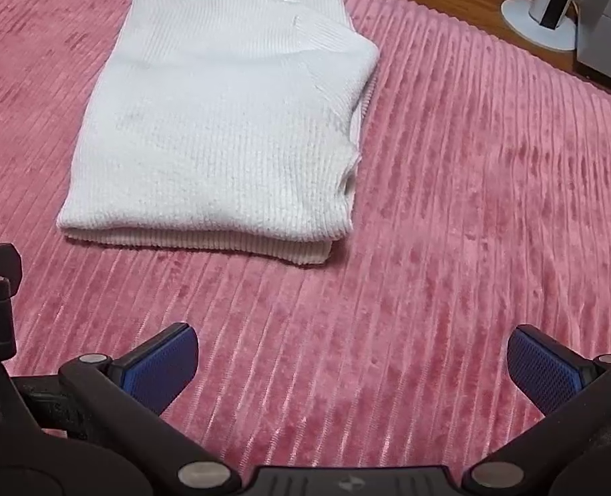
Query: How far does the camera sit from the surface at [558, 123]? Report lengths in mm.
Result: ~405 mm
Query: whats closer to the camera the surface at [404, 388] or the surface at [244, 62]
Result: the surface at [404, 388]
Query: How much distance separates the camera from the surface at [365, 362]? Report lengths in mm.
Result: ~288 mm
Query: Between the surface at [489, 10] and the surface at [108, 327], which is further from where the shot was taken?
Result: the surface at [489, 10]
Query: Let me know whether the surface at [73, 279] is farther from the camera than 620 mm.
Result: no
Query: Please determine how far apart the surface at [108, 327] and the surface at [489, 10] are. Report lengths in mm.
Result: ~1551 mm
